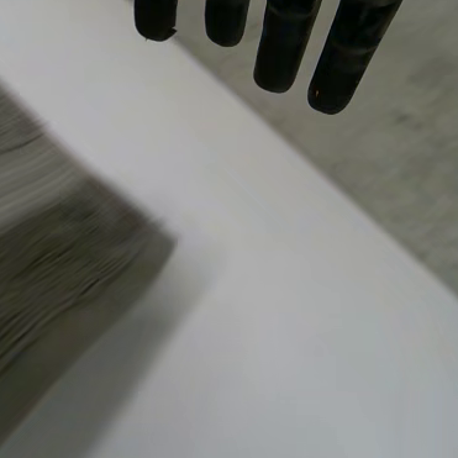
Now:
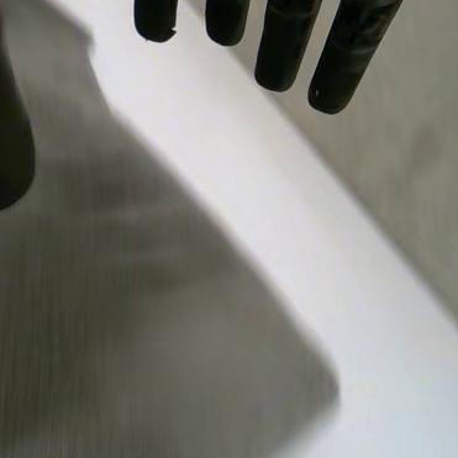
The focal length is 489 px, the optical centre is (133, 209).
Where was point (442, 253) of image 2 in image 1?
[192, 17]
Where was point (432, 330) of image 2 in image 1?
[183, 80]
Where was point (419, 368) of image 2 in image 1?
[158, 103]
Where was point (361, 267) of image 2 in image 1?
[103, 32]
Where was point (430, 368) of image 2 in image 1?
[172, 104]
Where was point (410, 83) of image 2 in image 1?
out of view
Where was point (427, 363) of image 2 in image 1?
[170, 100]
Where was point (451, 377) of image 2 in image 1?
[195, 110]
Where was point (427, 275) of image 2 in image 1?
[185, 43]
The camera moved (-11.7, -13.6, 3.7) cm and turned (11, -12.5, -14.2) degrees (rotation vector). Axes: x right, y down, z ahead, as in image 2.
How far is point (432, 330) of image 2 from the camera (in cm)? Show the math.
In image 1: (183, 80)
Lens distortion: small
Corrected for the turn = (183, 80) rotated by (-11, 12.5, 14.2) degrees = (311, 202)
Shift in y = 202 − 330 = -128 px
Pixels from centre = 202 − 209 = -7 px
Depth = (focal length × move down − pixels from centre × move ahead) ÷ shift = (489 × (-13.6) − (-7) × 3.7) ÷ (-128) = (-6650.4 − (-25.9)) ÷ (-128) = -6624.5 ÷ (-128) = 51.8 cm
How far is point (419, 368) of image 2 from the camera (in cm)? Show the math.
In image 1: (158, 103)
Lens distortion: small
Corrected for the turn = (158, 103) rotated by (-11, 12.5, 14.2) degrees = (280, 219)
Shift in y = 219 − 368 = -149 px
Pixels from centre = 219 − 209 = 10 px
Depth = (focal length × move down − pixels from centre × move ahead) ÷ shift = (489 × (-13.6) − 10 × 3.7) ÷ (-149) = (-6650.4 − 37) ÷ (-149) = -6687.4 ÷ (-149) = 44.9 cm
